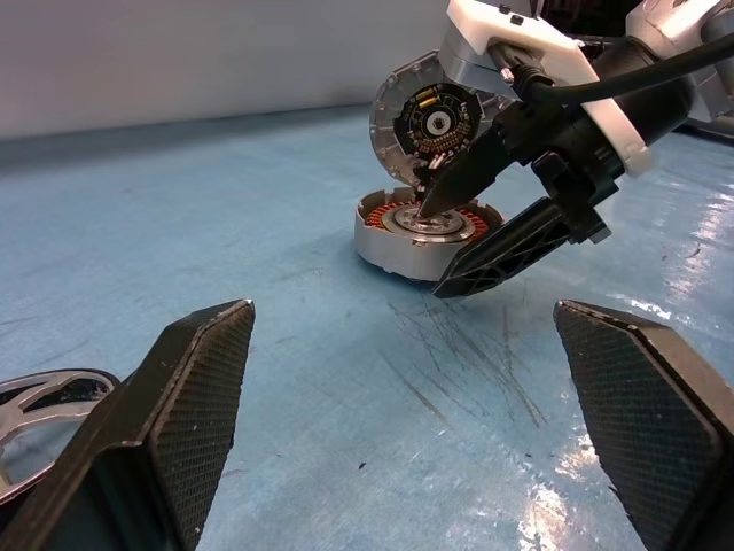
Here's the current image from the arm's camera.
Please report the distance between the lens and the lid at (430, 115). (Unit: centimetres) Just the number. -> 29.1
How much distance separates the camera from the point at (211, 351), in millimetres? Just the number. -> 79
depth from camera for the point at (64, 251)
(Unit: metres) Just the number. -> 0.306
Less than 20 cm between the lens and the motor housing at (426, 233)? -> No.
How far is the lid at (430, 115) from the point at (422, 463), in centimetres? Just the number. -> 21.3
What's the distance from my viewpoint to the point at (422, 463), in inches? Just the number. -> 6.8
